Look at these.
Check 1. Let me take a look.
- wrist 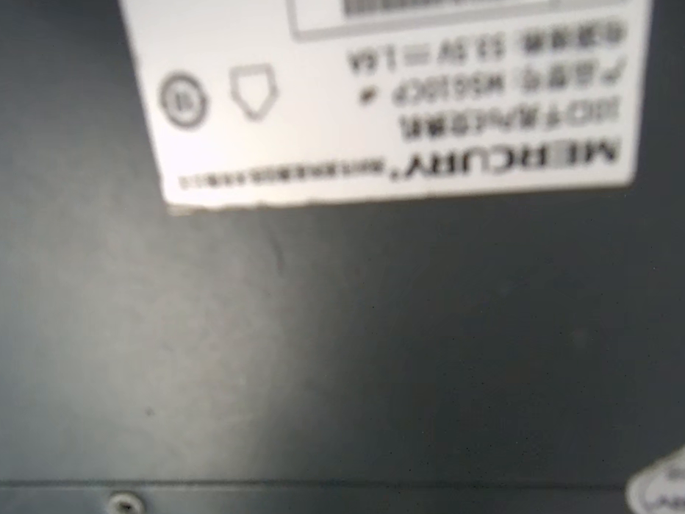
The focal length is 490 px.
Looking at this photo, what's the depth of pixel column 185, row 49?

0.049 meters

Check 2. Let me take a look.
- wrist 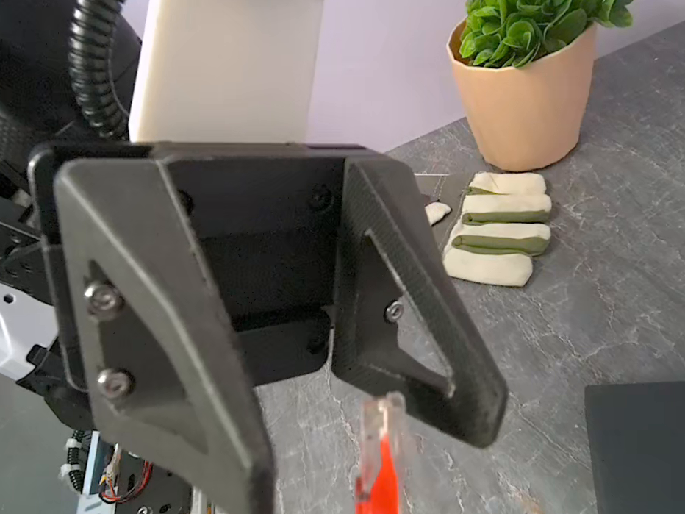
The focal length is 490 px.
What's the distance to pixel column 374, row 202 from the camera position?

0.137 meters

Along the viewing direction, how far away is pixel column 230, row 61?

0.137 meters

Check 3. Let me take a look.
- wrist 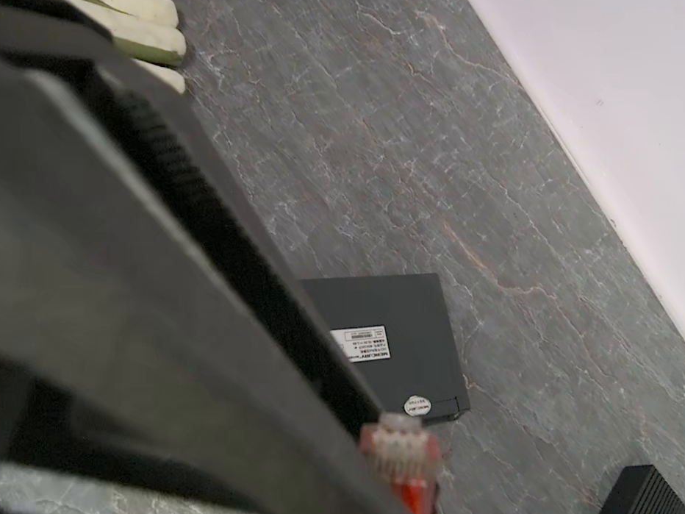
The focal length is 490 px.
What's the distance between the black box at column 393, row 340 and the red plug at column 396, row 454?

0.274 meters

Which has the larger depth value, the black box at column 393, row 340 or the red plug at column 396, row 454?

The black box

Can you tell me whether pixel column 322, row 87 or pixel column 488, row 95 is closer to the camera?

Pixel column 322, row 87

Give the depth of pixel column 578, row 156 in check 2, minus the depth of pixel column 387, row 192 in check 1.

0.467 meters

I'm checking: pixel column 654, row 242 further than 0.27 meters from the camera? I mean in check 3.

Yes

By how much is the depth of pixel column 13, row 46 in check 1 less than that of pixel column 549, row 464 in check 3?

0.314 meters

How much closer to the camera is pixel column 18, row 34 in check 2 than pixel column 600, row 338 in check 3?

0.267 meters

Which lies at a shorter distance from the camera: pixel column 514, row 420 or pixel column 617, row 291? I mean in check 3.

Pixel column 514, row 420

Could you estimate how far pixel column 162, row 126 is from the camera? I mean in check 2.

0.141 meters

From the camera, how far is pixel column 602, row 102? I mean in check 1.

0.046 meters

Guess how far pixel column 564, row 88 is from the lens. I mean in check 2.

0.461 meters

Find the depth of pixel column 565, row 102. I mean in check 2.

0.471 meters

